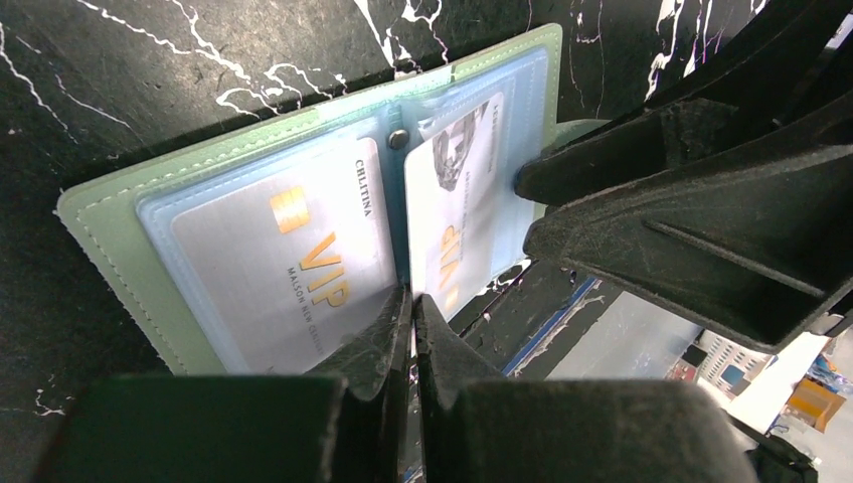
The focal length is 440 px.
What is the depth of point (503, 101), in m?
0.15
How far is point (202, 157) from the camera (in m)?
0.10
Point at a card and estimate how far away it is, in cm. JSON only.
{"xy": [286, 256], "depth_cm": 11.6}
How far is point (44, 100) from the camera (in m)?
0.08
